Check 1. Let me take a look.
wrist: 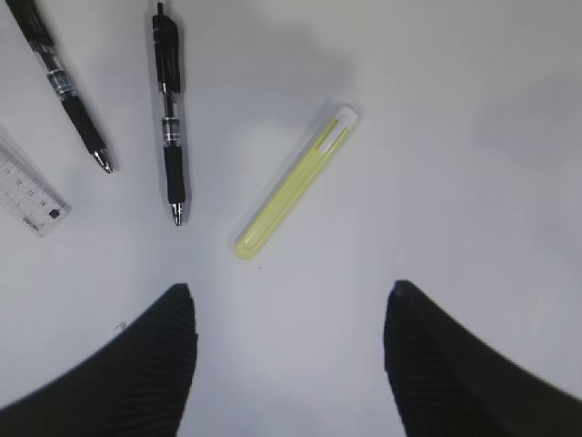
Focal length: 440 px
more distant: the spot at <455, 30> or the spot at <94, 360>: spot at <455, 30>
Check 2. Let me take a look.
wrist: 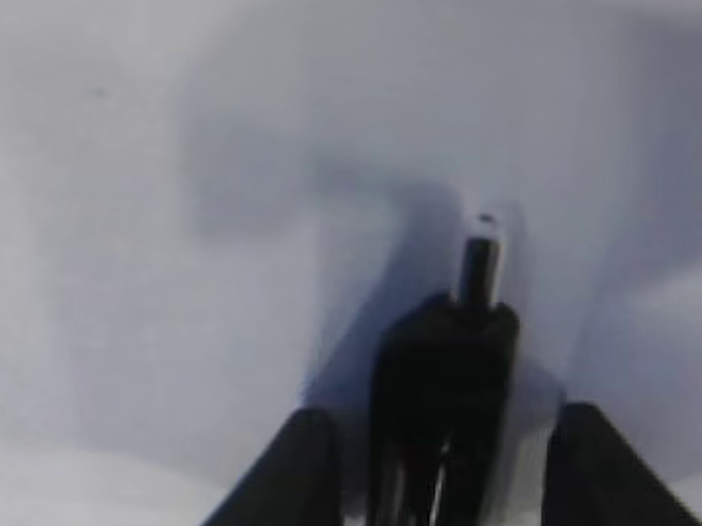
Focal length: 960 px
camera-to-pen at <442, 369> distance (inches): 4.2
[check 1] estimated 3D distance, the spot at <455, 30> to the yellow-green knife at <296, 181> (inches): 6.0
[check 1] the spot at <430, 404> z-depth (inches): 3.5
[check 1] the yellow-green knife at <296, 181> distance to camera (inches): 12.1
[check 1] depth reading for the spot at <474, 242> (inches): 12.9
